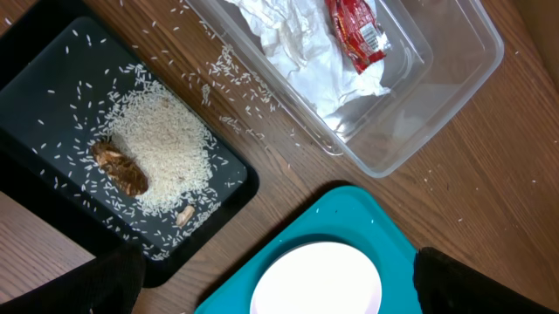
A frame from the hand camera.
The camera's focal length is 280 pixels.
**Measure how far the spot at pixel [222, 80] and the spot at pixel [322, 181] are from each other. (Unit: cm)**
17.7 cm.

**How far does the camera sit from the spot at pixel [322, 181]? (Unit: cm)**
37.2 cm.

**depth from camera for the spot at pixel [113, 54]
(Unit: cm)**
29.1 cm.

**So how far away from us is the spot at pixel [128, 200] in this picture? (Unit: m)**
0.322 m.

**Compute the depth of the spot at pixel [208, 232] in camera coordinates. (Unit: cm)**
34.5 cm.

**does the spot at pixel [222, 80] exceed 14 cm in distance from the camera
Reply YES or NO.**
YES.

